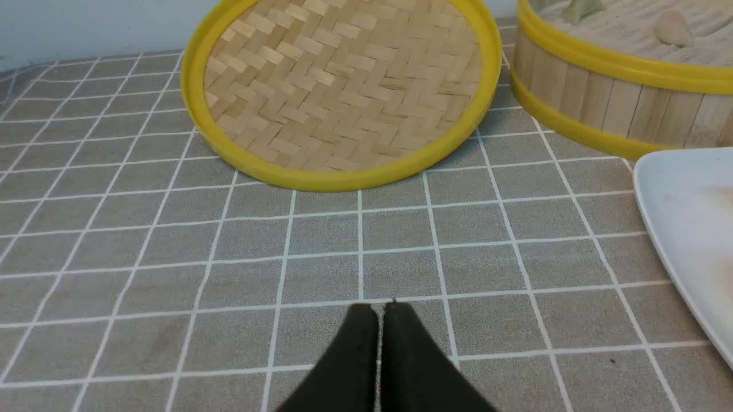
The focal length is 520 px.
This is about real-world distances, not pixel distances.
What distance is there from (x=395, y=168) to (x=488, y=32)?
0.143 metres

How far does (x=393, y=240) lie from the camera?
1.038 ft

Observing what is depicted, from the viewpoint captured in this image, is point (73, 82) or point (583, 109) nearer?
point (583, 109)

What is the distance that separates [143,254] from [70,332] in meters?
0.061

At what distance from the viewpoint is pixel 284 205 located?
1.137 feet

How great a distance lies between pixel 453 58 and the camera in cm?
40.2

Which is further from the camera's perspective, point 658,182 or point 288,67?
point 288,67

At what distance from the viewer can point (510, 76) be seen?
0.436m

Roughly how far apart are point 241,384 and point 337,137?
0.637 feet

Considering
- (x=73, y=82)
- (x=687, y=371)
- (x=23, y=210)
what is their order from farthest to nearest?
(x=73, y=82) → (x=23, y=210) → (x=687, y=371)

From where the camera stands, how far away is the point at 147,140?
41.3cm

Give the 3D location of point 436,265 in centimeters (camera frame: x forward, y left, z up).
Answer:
(30.0, -3.9, -3.1)

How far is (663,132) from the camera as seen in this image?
337 millimetres

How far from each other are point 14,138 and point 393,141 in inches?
12.27

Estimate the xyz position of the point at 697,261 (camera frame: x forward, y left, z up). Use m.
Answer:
(0.283, -0.179, -0.027)

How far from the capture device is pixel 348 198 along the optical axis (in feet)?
1.140

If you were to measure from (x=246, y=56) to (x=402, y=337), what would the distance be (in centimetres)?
37.4

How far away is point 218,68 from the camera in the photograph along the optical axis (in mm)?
416

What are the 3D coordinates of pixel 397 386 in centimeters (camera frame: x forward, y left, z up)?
(8.6, -0.5, -2.9)

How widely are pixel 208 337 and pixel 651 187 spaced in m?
0.268

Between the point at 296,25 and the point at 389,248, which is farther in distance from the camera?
the point at 296,25

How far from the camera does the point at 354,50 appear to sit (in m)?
0.422

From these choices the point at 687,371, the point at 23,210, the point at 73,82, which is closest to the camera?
the point at 687,371
